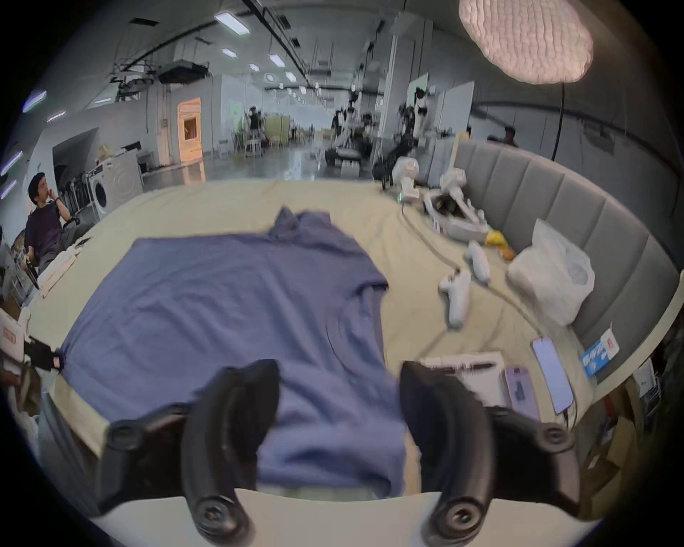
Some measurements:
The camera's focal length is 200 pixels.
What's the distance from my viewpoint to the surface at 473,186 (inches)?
about 28.4 in
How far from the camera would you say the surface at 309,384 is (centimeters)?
about 21.6 cm
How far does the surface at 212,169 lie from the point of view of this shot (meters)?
about 3.513 m
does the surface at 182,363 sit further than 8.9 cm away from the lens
yes
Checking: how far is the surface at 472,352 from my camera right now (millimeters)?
about 262 mm
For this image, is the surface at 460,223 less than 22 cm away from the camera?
no
